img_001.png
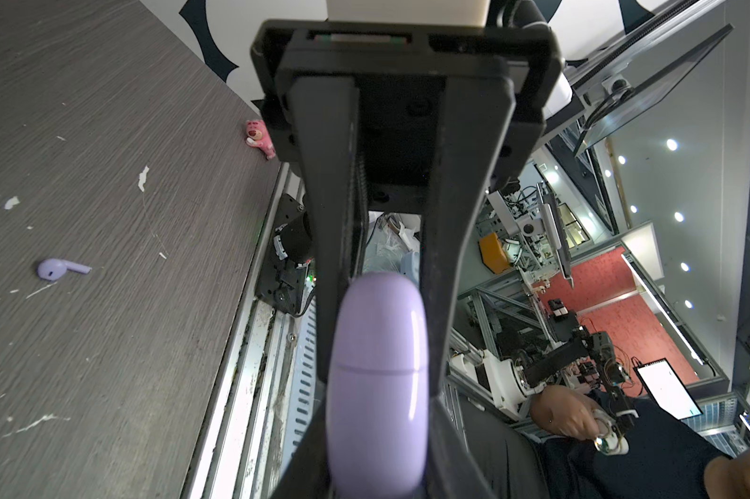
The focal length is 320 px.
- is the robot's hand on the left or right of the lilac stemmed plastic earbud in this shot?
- Right.
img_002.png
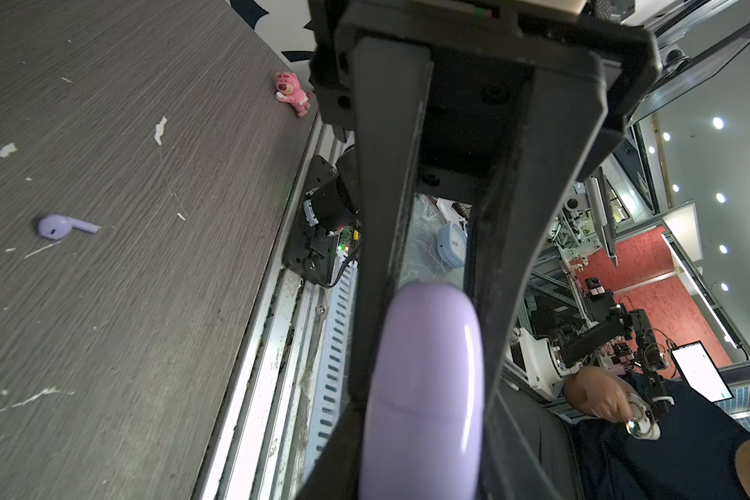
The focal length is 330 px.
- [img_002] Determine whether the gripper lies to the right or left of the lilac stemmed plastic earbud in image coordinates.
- Right.
